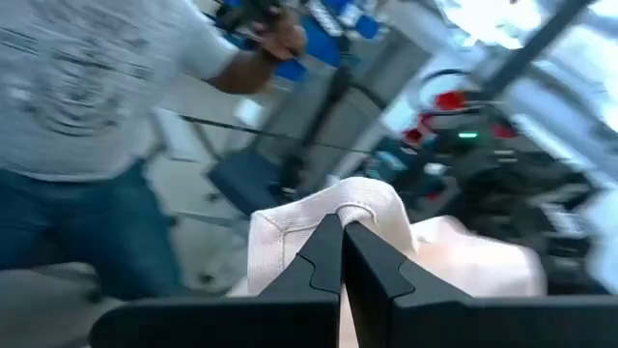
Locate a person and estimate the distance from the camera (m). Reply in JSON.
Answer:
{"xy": [87, 115], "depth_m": 0.645}

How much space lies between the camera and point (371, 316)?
6.9 cm

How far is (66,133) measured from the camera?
0.648 m

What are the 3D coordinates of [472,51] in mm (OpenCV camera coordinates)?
(1684, -1271, 3179)

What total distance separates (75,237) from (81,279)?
20.62 inches

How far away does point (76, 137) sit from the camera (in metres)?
0.664

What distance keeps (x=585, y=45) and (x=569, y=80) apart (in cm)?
29.3

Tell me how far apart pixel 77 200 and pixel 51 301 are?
1.927 ft

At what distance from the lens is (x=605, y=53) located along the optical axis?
8.399ft

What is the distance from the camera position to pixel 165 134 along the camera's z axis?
98.2 centimetres

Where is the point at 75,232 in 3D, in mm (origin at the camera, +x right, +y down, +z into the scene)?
(-594, 146, 782)

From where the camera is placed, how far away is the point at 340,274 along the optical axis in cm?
6.7

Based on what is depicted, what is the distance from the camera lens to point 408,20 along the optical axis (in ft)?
10.847

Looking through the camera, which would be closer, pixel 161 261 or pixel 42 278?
pixel 161 261

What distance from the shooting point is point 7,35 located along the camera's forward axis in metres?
0.507

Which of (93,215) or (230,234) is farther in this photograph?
(230,234)

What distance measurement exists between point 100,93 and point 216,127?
2208 millimetres

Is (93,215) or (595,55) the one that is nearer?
(93,215)
